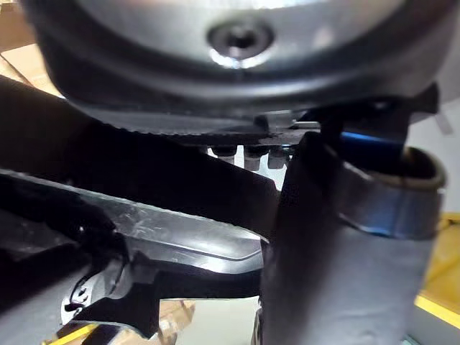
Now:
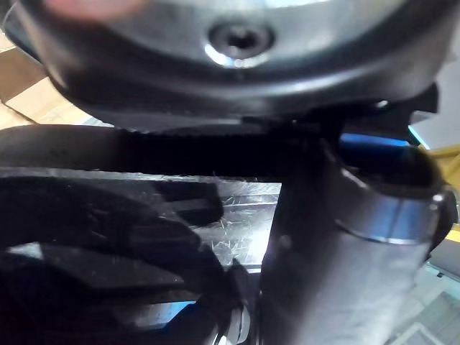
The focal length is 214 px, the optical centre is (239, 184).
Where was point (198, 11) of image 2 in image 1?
moved
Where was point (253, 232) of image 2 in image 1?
[191, 240]
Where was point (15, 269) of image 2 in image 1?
out of view
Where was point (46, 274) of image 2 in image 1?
out of view
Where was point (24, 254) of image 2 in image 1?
out of view
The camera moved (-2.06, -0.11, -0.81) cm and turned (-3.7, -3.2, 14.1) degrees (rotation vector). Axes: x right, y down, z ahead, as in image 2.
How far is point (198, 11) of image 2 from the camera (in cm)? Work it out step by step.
Match in image 1: it moved, so can't triangulate
Estimated depth ~ 3.9 cm
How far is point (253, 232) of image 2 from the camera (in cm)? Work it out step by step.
Match in image 1: (191, 240)
Lens distortion: small
With the camera's turn undone = (191, 240) rotated by (3.7, 3.2, -14.1) degrees = (217, 233)
Shift in x = 217 - 253 = -36 px
Pixels from centre = 217 - 239 = -22 px
Depth = (focal length * move right - pixels from centre * move ahead) / shift = (214 * (-2.06) - (-22) * (-0.81)) / (-36) = (-440.84 - 17.82) / (-36) = -458.66 / (-36) = 12.7 cm
